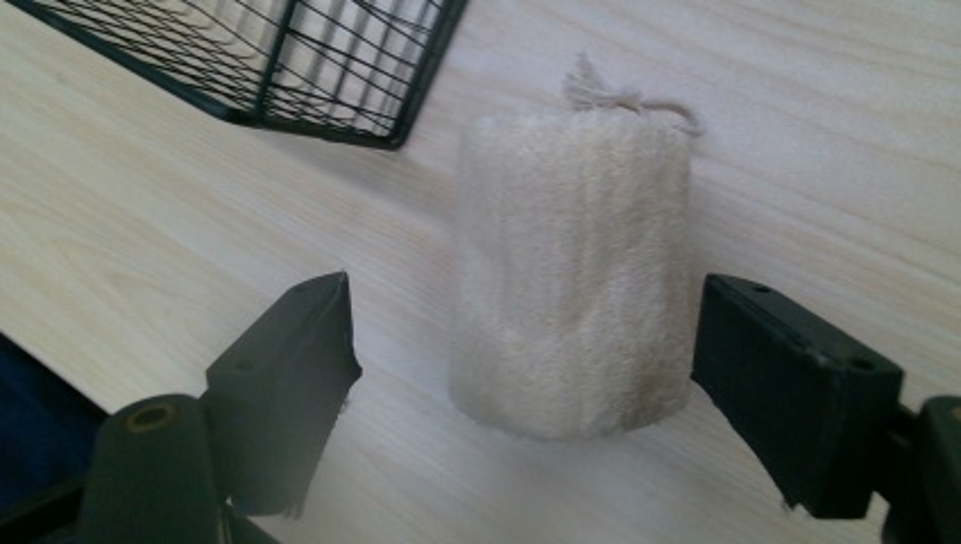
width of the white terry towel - 0.054 m
